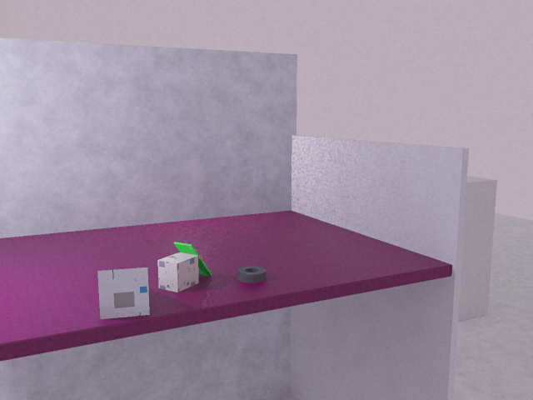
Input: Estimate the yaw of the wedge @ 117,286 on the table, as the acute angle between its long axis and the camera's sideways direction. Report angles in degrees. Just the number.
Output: 76
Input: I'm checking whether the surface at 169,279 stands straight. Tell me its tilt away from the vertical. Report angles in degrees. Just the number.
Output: 0
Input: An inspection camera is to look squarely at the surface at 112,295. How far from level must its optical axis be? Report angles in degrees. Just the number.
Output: 0
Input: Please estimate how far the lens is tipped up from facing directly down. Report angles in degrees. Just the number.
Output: 80
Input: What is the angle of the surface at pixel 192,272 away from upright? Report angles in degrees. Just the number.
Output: 0
